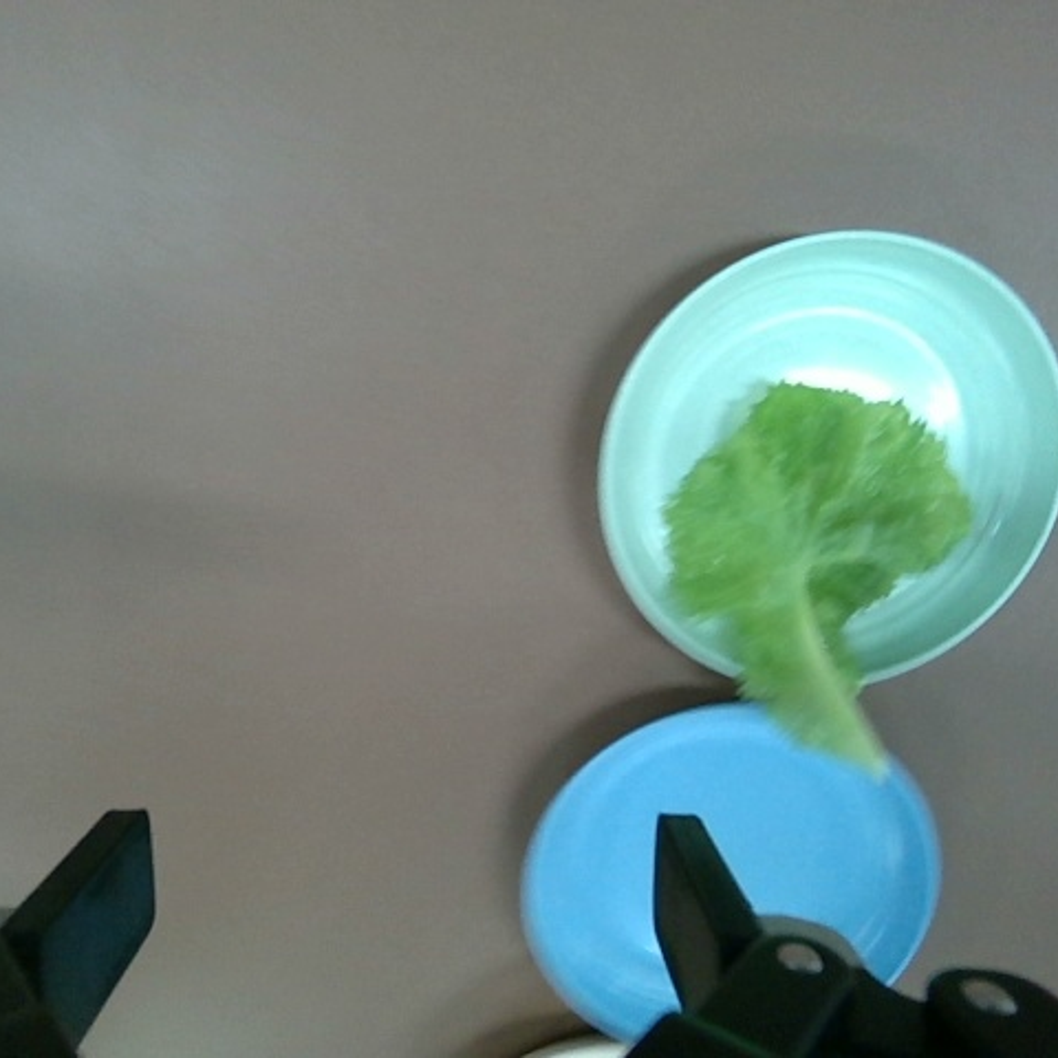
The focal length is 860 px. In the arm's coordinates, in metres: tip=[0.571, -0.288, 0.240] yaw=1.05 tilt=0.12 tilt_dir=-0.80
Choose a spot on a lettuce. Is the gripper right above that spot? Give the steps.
Lettuce: pixel (829, 501)
Spot straight below the gripper: (452, 562)
Offset right in the image ≈ 0.166 m
Offset up in the image ≈ 0.031 m
Image right, in the arm's axes = (cos(yaw), sin(yaw)) = (cos(1.05), sin(1.05)) = (0.498, 0.867)
Image up, in the arm's axes = (-sin(yaw), cos(yaw)) = (-0.867, 0.498)
Move = offset right × image right + offset up × image up = 0.166 × (0.498, 0.867) + 0.031 × (-0.867, 0.498) = (0.056, 0.159) m
Goal = tip + move = (0.571, -0.288) + (0.056, 0.159) = (0.627, -0.129) m
Length of the move = √(0.056² + 0.159²) = 0.169 m
Lined up (within 0.02 m)? 0.169 ≥ 0.02, so no
